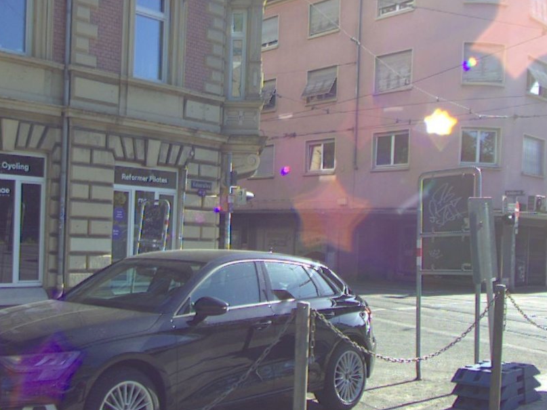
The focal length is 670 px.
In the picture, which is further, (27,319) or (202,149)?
(202,149)

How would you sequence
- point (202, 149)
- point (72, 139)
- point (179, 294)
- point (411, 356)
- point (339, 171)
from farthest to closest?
point (339, 171)
point (202, 149)
point (72, 139)
point (411, 356)
point (179, 294)

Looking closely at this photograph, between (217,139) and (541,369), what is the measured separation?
31.6ft

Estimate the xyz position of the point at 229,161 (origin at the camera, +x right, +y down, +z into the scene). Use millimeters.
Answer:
(-1065, -972, 15880)

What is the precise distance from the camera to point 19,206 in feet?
40.9

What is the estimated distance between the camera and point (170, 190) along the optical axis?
15232mm

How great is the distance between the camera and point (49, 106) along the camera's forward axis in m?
12.6

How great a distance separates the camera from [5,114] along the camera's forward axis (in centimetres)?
1207

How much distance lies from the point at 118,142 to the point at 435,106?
56.6 feet

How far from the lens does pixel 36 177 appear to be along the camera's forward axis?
12733mm

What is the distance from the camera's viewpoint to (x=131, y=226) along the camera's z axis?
567 inches

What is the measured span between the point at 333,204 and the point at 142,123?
17798 mm

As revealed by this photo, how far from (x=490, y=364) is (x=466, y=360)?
0.35m

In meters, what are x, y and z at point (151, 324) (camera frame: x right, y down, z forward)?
(-0.88, 0.83, 4.77)

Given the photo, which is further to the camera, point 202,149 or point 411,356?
point 202,149

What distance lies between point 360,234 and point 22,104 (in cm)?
1989

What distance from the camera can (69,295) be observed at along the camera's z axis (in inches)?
223

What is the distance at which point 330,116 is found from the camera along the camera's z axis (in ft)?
103

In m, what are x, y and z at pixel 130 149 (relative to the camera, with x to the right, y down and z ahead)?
(-3.04, -1.15, 14.09)

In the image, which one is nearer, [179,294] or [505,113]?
[179,294]

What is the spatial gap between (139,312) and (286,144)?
2855 centimetres

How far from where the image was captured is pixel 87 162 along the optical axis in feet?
43.8

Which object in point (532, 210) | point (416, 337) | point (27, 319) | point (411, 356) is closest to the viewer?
point (27, 319)
